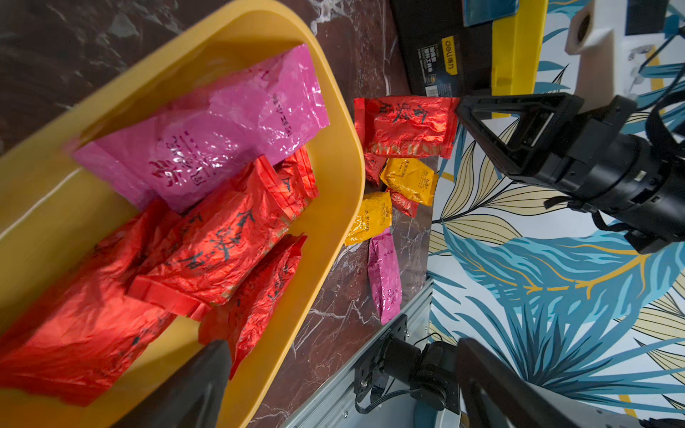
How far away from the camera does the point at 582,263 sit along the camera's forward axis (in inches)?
20.38

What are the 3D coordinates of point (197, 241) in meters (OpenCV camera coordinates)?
(-0.079, 0.014, 0.132)

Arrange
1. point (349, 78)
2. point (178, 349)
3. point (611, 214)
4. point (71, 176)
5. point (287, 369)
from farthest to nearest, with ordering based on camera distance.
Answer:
point (349, 78)
point (287, 369)
point (611, 214)
point (178, 349)
point (71, 176)

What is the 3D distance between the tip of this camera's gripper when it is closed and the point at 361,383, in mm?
377

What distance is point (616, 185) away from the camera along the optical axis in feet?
0.619

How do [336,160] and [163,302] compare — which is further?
[336,160]

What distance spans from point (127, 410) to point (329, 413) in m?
0.289

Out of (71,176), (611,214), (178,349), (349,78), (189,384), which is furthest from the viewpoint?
(349,78)

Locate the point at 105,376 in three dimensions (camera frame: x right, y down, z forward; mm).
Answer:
(-129, 83, 131)

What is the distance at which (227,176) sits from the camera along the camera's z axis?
0.154m

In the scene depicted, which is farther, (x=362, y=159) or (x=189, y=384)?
(x=362, y=159)

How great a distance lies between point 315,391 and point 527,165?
1.141ft

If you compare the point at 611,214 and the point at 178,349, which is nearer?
the point at 178,349

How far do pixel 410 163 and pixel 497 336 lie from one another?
0.549m

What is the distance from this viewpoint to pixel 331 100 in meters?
0.189

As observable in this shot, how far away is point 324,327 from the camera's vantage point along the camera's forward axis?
32.0cm

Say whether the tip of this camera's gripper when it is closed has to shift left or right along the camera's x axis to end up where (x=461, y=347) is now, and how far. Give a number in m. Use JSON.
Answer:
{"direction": "right", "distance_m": 0.046}

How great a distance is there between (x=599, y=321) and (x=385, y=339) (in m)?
0.468

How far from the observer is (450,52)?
1.147 feet

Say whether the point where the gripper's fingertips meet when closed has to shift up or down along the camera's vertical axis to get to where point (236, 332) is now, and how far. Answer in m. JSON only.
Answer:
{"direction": "down", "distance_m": 0.024}

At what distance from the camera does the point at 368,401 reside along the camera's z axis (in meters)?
0.429

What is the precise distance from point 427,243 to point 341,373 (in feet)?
1.246

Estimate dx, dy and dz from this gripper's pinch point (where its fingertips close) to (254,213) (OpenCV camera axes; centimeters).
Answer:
(-5.5, -5.0, 5.6)

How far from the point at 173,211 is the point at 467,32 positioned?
391 millimetres

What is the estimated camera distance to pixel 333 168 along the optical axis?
0.766 ft

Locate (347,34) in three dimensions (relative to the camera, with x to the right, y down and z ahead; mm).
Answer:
(7, -197, 283)

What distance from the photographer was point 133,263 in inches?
5.03
